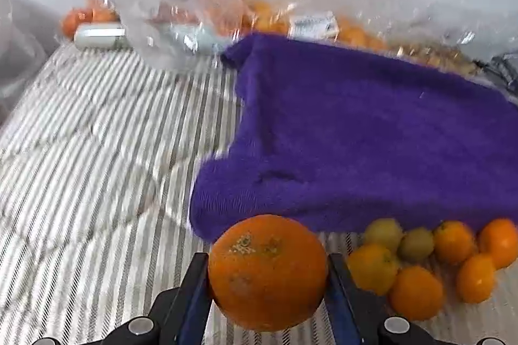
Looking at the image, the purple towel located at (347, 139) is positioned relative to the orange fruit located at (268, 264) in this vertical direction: up.
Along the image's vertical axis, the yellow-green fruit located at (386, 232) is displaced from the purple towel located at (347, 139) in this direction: down.
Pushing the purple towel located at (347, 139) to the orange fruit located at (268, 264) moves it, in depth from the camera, closer
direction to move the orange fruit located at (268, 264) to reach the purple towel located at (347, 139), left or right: right
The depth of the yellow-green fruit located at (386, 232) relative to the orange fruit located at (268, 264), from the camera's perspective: farther.
